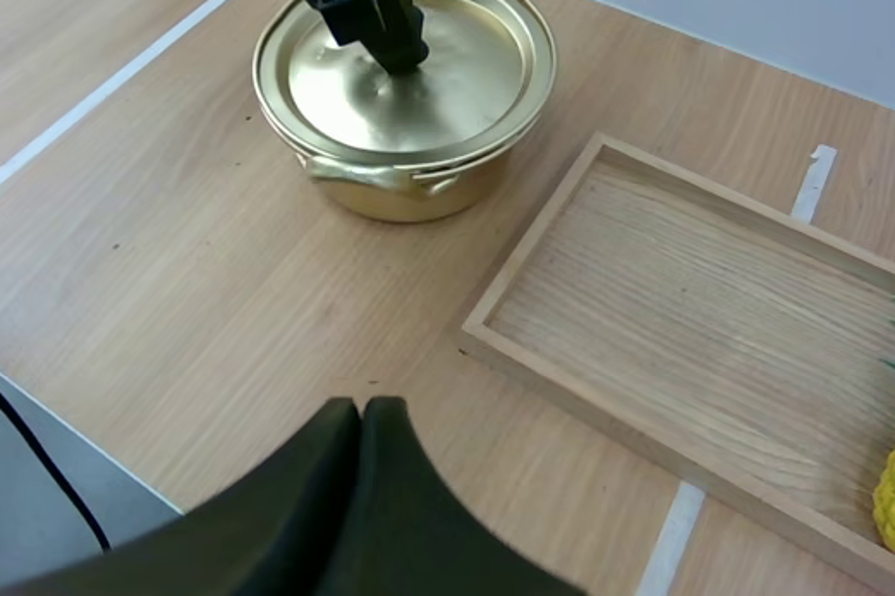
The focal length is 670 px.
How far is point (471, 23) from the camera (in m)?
0.393
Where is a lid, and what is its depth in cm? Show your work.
Location: (481, 85)
Edge pixels: (265, 113), (549, 31)
Apparent size = √((549 − 265)² + (113 − 31)²) = 296 px
True size ≈ 16.7 cm
Depth = focal length × true size / apparent size = 670 × 16.7 / 296 = 37.8 cm
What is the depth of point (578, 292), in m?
0.365
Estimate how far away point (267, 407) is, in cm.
33.9
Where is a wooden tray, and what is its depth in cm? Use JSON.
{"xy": [715, 332], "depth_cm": 35.1}
